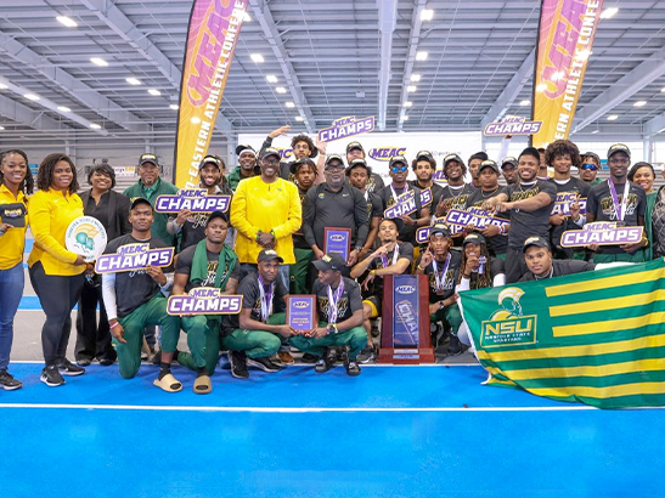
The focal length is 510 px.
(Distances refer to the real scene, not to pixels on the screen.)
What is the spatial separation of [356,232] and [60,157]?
9.74 feet

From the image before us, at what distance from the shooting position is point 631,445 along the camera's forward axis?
321 cm

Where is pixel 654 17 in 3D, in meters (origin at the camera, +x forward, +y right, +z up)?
(13.14, 8.46, 6.08)

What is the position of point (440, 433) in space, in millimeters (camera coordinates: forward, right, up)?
(3499, 747, -1269)

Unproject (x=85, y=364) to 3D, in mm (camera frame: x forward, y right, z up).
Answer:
(5258, -2490, -1174)

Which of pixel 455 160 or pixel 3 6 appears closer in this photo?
pixel 455 160

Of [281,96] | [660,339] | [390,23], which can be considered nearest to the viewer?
[660,339]

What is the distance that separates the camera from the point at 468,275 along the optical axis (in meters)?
5.20

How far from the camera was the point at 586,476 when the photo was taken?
2.86 meters

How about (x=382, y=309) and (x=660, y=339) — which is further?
(x=382, y=309)

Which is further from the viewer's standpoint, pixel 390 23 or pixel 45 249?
pixel 390 23

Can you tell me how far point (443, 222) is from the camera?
224 inches

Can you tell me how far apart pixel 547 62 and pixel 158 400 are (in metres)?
7.28

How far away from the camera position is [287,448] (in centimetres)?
331

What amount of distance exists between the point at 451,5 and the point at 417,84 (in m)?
6.50

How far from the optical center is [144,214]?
15.3 ft

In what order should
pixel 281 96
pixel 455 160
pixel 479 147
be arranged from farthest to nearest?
pixel 281 96 > pixel 479 147 > pixel 455 160

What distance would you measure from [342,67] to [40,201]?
1437 centimetres

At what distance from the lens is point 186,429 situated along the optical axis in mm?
3638

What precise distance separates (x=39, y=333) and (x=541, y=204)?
249 inches

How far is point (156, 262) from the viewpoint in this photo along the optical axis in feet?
14.8

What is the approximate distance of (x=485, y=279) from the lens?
5.22 m

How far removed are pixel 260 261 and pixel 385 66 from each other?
11.6 meters
